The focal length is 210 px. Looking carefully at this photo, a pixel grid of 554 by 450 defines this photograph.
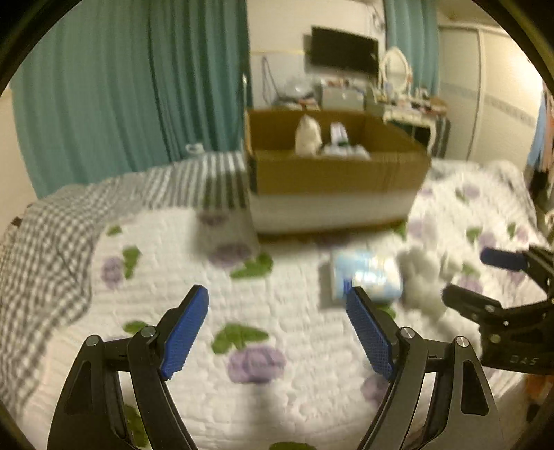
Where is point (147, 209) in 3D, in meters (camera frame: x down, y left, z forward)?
(-0.037, 0.204, 0.298)

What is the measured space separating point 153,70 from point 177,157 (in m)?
0.933

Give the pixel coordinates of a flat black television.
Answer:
(343, 52)

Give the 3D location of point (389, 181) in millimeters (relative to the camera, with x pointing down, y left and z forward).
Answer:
(-53, -119, 196)

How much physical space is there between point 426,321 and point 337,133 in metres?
0.295

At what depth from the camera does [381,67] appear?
4.680ft

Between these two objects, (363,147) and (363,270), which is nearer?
(363,270)

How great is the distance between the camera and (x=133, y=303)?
0.612 feet

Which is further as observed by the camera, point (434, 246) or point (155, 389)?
point (434, 246)

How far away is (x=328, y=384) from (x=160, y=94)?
2.147 meters

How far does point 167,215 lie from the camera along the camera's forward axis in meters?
0.260

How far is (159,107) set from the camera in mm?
1484

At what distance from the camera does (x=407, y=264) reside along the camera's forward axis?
0.197m

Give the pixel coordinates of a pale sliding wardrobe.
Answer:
[495, 93]

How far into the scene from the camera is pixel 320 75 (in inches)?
60.69

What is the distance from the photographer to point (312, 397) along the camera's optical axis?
128mm

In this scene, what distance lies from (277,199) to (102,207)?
1.178ft

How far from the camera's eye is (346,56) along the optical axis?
54.40 inches
